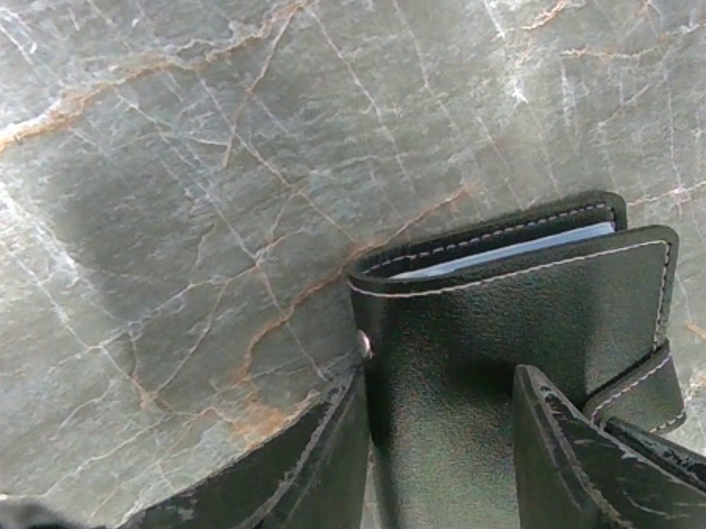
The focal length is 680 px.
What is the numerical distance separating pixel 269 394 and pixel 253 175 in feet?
0.15

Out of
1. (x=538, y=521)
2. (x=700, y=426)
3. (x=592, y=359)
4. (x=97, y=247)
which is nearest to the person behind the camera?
(x=538, y=521)

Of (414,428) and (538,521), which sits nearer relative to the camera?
(538,521)

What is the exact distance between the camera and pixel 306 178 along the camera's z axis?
0.451 feet

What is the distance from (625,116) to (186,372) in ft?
0.38

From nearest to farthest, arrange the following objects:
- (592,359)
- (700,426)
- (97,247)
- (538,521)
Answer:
(538,521) → (97,247) → (592,359) → (700,426)

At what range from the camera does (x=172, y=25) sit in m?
0.12

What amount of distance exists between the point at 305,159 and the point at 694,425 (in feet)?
0.48

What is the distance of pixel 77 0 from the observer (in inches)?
4.67

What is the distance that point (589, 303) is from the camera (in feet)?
0.49

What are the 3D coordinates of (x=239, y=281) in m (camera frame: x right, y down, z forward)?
(-0.022, 0.004, 0.138)

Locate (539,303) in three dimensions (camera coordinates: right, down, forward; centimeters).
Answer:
(4.1, 0.9, 14.5)

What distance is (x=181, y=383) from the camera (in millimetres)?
139

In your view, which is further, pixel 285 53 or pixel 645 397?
pixel 645 397

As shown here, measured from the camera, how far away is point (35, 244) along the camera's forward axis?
0.12 meters

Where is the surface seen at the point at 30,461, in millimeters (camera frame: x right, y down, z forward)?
(-60, 37, 134)

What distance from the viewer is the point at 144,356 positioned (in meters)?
0.14

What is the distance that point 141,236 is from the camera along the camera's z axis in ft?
0.43

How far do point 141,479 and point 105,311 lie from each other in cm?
3.7

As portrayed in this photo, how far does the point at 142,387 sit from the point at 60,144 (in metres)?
0.05

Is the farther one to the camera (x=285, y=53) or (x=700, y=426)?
(x=700, y=426)

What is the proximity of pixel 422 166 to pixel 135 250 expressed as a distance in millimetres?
59

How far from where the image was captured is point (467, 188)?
0.489 feet
